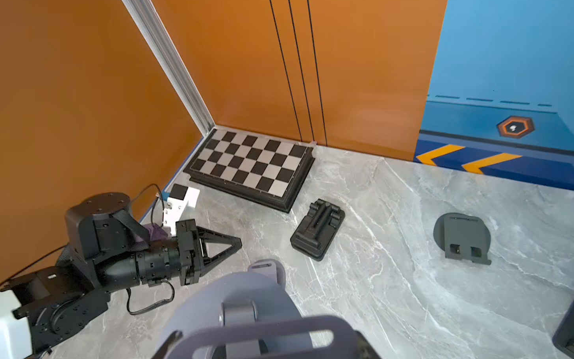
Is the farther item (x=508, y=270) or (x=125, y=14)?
(x=125, y=14)

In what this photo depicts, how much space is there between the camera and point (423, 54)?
17.85 inches

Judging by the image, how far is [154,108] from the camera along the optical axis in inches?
28.62

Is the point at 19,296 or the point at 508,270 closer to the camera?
the point at 19,296

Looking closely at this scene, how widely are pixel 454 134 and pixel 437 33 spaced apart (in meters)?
0.19

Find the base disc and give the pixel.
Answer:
(208, 303)

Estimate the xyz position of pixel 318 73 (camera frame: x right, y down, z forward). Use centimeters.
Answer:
(6.1, -20.2, 56.3)

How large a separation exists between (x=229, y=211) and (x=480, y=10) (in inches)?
21.62

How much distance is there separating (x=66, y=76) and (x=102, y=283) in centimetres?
46.0

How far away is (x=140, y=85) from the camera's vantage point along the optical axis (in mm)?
678

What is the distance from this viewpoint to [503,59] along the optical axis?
1.354ft

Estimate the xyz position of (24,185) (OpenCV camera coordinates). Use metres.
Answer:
(-0.542, 0.011, 0.503)

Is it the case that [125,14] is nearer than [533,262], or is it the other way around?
[533,262]

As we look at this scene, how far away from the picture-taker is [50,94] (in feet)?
1.70

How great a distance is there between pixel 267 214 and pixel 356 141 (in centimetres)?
26.9

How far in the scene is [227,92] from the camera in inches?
29.14

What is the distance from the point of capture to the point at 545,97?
42.5cm

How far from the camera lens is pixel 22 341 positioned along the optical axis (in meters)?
0.24
